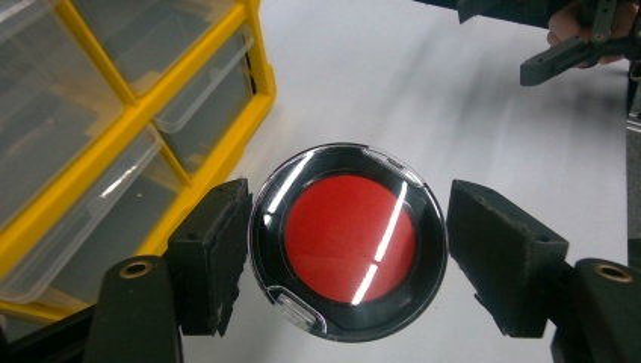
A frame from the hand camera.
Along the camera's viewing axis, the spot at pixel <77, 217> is 18.1 centimetres out.
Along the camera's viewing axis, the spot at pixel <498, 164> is 32.1 centimetres out.
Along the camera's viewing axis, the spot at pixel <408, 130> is 34.4 centimetres out.
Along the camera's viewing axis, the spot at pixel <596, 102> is 36.0 centimetres out.
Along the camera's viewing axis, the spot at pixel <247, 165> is 32.4 centimetres out.
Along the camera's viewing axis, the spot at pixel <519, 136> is 33.8 centimetres out.
